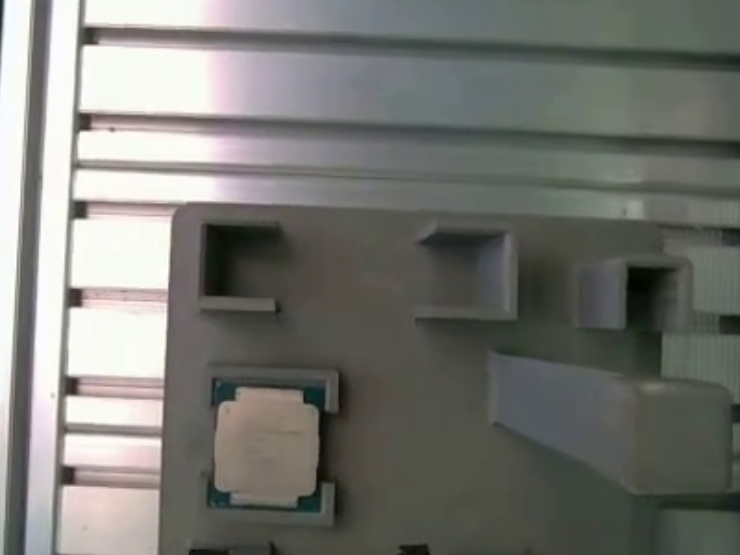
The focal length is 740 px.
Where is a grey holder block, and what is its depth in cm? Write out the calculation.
Pixel: (655, 435)
Endpoints: (602, 475), (616, 372)
Apparent span = sqrt((616 - 602)^2 + (475 - 372)^2) = 104 px
Actual span ≈ 2.7 cm
Depth = focal length * actual span / apparent span = 740 * 2.7 / 104 = 19.2 cm
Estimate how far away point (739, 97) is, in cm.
33.0
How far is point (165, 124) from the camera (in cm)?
33.4
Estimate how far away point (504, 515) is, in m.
0.320
